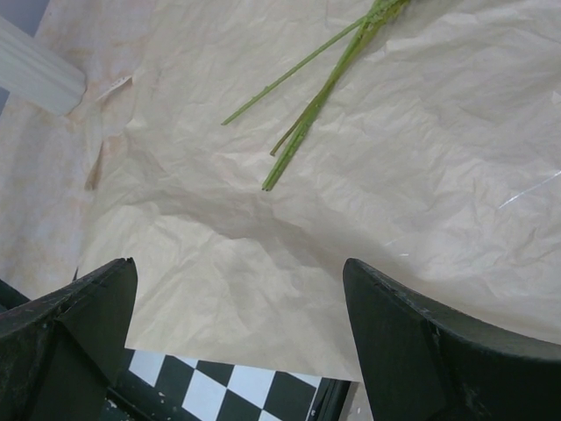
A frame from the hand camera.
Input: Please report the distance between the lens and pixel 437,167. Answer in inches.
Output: 12.6 inches
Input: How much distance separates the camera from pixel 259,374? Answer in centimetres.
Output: 31.1 centimetres
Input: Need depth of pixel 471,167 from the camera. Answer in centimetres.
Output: 30.6 centimetres
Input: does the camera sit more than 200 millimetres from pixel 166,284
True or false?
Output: true
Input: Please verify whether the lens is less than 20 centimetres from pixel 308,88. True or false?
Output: false
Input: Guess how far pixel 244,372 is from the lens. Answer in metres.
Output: 0.316 metres
